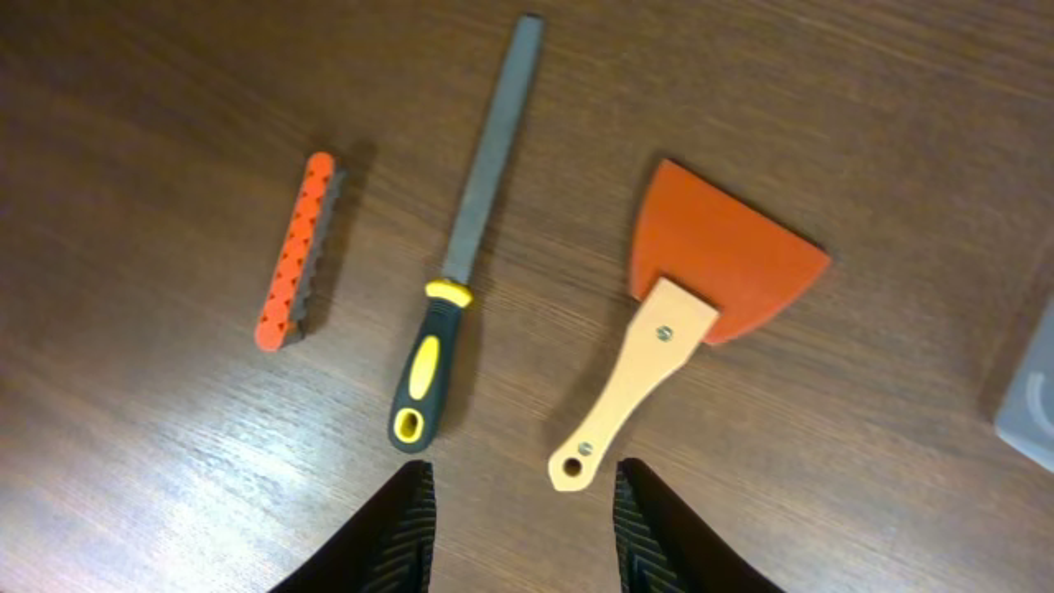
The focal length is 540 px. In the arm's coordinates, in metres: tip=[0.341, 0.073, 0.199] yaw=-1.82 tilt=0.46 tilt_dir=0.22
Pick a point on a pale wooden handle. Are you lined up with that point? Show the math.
Pale wooden handle: pixel (676, 318)
Where the gripper would land: (607, 340)
Error right in the picture ~ 0.037 m
Error up in the picture ~ 0.014 m
Picture right, in the arm's axes = (cos(yaw), sin(yaw)) = (cos(-1.82), sin(-1.82)) = (-0.247, -0.969)
Picture up, in the arm's axes = (-sin(yaw), cos(yaw)) = (0.969, -0.247)
Move = error right * picture right + error up * picture up = 0.037 * (-0.247, -0.969) + 0.014 * (0.969, -0.247) = (0.004, -0.039) m
New position = tip + move = (0.341, 0.073) + (0.004, -0.039) = (0.345, 0.034) m
Length of the move = sqrt(0.004**2 + (-0.039)**2) = 0.039 m
Lined up (within 0.02 m)? 0.039 >= 0.02, so no
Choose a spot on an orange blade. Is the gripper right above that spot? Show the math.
Orange blade: pixel (708, 244)
Where the gripper would land: (607, 340)
Error right in the picture ~ 0.053 m
Error up in the picture ~ 0.053 m
Picture right, in the arm's axes = (cos(yaw), sin(yaw)) = (cos(-1.82), sin(-1.82)) = (-0.247, -0.969)
Picture up, in the arm's axes = (-sin(yaw), cos(yaw)) = (0.969, -0.247)
Move = error right * picture right + error up * picture up = 0.053 * (-0.247, -0.969) + 0.053 * (0.969, -0.247) = (0.038, -0.064) m
New position = tip + move = (0.341, 0.073) + (0.038, -0.064) = (0.379, 0.009) m
Length of the move = sqrt(0.038**2 + (-0.064)**2) = 0.074 m
Lined up (within 0.02 m)? 0.074 >= 0.02, so no
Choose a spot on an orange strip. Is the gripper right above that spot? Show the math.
Orange strip: pixel (275, 323)
Where the gripper would land: (607, 340)
Error right in the picture ~ -0.193 m
Error up in the picture ~ 0.005 m
Picture right, in the arm's axes = (cos(yaw), sin(yaw)) = (cos(-1.82), sin(-1.82)) = (-0.247, -0.969)
Picture up, in the arm's axes = (-sin(yaw), cos(yaw)) = (0.969, -0.247)
Move = error right * picture right + error up * picture up = -0.193 * (-0.247, -0.969) + 0.005 * (0.969, -0.247) = (0.053, 0.186) m
New position = tip + move = (0.341, 0.073) + (0.053, 0.186) = (0.394, 0.259) m
Length of the move = sqrt(0.053**2 + 0.186**2) = 0.193 m
Lined up (within 0.02 m)? 0.193 >= 0.02, so no
